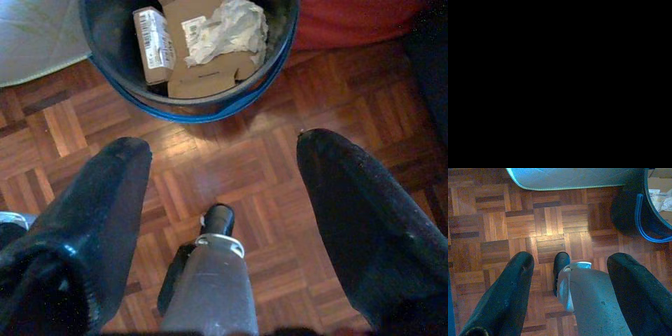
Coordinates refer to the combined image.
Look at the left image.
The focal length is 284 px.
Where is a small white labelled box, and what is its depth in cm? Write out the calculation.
Location: (154, 46)
Edge pixels: (139, 48), (171, 41)
Size in the image = sqrt((171 - 139)^2 + (48 - 41)^2) = 33 px
Physical size ≈ 6.1 cm
Distance from the camera = focal length * physical size / size in the image = 284 * 6.1 / 33 = 52.5 cm
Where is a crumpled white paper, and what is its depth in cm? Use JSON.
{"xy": [228, 32], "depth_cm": 46.8}
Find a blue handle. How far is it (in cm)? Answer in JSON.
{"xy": [198, 118], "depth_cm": 46.8}
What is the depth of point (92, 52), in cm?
38.0
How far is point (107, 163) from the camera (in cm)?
7.1
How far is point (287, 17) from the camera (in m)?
0.39
